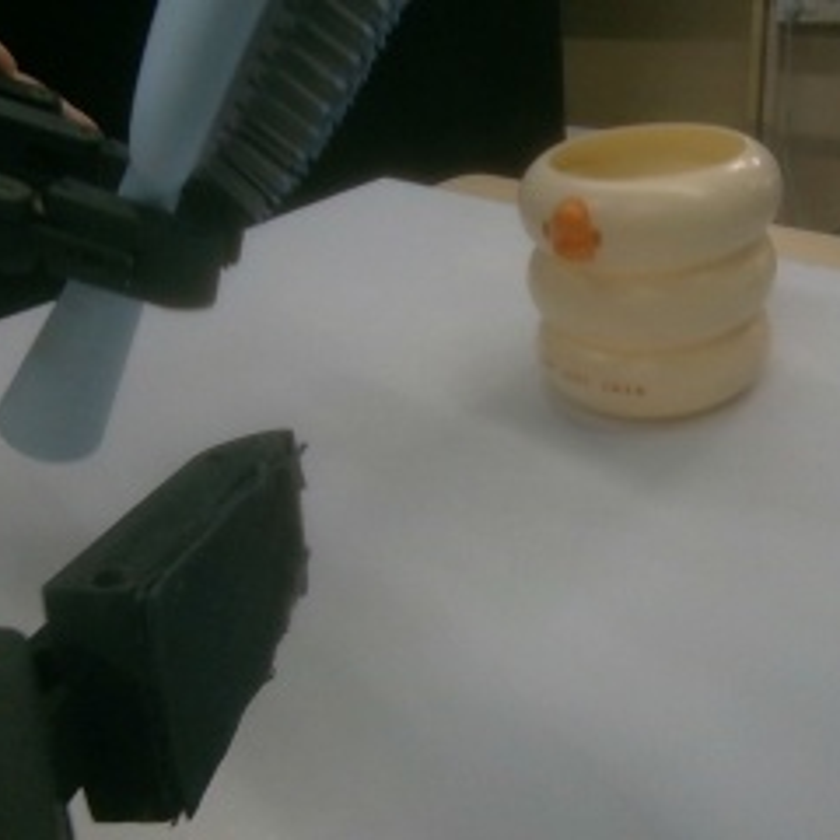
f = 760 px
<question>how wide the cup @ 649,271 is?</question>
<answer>98 millimetres</answer>
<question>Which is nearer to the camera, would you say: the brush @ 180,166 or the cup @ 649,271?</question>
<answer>The brush</answer>
